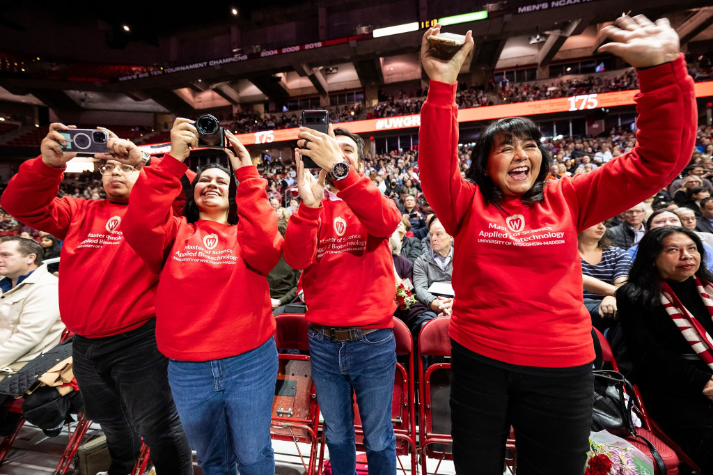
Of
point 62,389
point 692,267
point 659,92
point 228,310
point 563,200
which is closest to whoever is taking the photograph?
point 659,92

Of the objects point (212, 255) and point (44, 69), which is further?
point (44, 69)

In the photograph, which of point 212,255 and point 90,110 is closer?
point 212,255

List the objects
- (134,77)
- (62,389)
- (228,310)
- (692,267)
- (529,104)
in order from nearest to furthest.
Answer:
1. (228,310)
2. (692,267)
3. (62,389)
4. (529,104)
5. (134,77)

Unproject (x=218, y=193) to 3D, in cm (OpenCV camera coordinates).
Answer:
(-64, -20, 147)

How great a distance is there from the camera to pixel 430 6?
53.1 ft

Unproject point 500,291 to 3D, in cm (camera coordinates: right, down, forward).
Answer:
(47, 18, 103)

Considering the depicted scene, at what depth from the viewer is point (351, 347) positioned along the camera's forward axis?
4.57 feet

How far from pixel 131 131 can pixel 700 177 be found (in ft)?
90.8

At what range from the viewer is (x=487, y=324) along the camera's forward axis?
1.06 m

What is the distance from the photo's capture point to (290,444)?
93.9 inches

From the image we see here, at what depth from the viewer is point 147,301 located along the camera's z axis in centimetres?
158

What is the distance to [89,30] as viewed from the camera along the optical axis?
19875 mm

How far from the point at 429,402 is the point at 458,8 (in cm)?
1923

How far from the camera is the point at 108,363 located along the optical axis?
5.00 feet

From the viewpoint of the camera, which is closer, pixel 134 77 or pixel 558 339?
pixel 558 339

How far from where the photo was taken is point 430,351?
2109 millimetres

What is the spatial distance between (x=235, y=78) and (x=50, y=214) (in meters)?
20.9

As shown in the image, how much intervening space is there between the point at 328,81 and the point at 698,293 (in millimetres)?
21691

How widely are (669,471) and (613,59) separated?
845 inches

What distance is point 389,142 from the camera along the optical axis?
1919 cm

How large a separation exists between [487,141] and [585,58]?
2143cm

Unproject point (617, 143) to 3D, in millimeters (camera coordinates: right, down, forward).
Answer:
(9689, -3480, 11695)
